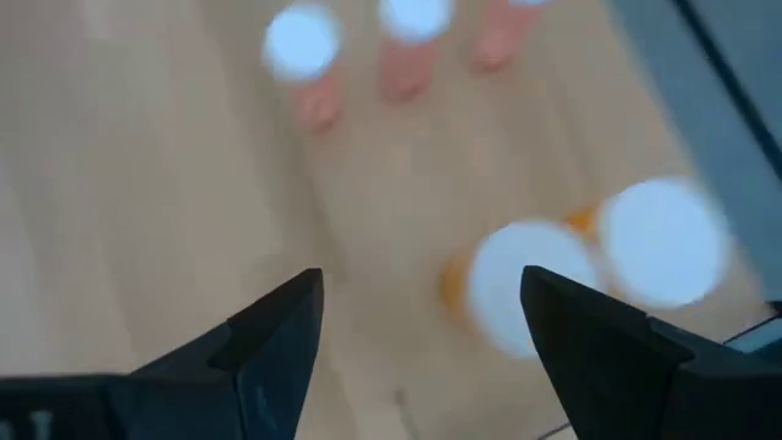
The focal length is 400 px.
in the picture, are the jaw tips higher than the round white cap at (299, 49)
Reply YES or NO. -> NO.
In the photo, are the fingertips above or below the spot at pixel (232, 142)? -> Below.
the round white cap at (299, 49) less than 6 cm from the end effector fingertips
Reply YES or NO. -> NO.
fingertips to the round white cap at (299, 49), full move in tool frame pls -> 4.4 cm to the left, 6.2 cm up and 6.3 cm forward.
